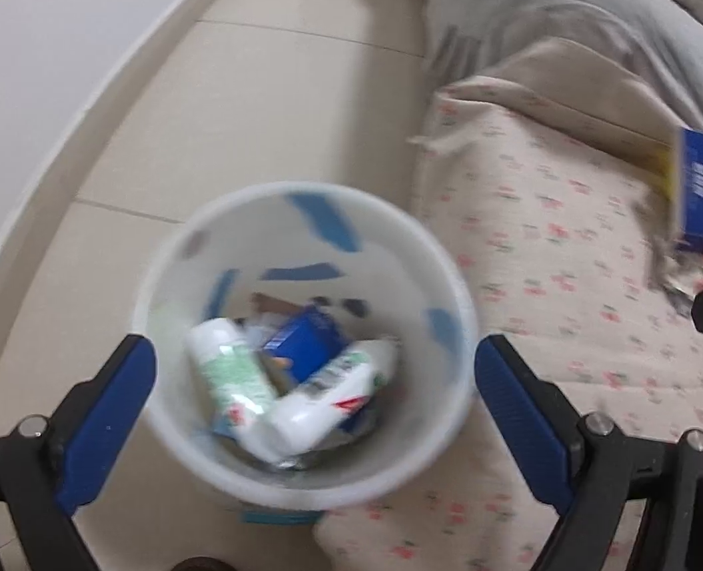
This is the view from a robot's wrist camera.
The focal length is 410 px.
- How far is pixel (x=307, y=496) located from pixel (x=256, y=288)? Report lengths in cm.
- 19 centimeters
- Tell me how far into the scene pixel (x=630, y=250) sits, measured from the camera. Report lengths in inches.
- 11 inches
